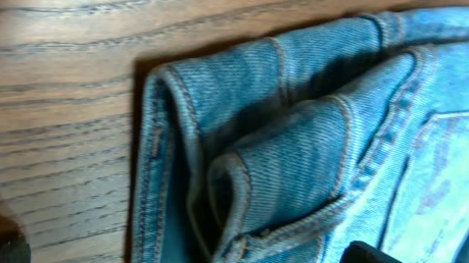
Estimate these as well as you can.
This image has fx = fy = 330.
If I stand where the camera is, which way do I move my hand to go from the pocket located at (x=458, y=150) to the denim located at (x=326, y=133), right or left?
left
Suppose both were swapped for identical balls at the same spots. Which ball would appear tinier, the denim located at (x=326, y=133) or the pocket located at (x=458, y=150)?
the pocket
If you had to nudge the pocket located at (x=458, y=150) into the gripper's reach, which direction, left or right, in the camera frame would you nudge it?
left
